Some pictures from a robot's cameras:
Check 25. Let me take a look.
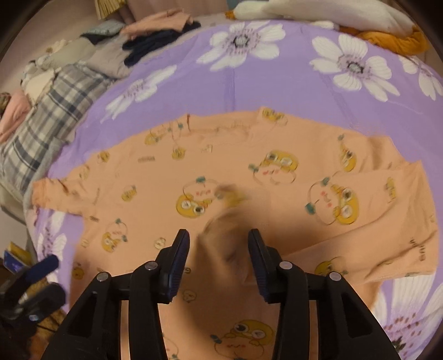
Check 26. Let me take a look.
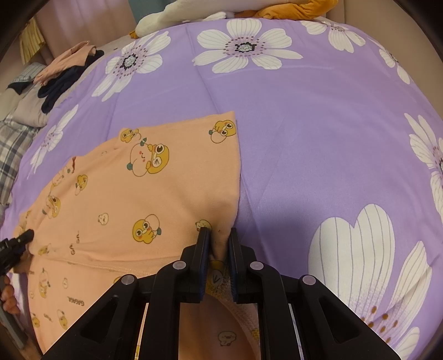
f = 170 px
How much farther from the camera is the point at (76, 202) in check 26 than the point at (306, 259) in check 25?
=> 3.4cm
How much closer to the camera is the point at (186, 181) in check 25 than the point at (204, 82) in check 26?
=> 3.7cm
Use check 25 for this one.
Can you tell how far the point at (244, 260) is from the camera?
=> 12.5cm
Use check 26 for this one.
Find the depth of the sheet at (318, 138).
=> 13.8cm
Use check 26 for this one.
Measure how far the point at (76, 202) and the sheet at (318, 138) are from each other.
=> 26.8cm
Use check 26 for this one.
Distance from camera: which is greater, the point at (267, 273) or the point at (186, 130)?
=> The point at (186, 130)
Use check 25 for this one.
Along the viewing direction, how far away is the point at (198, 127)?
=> 21.6cm
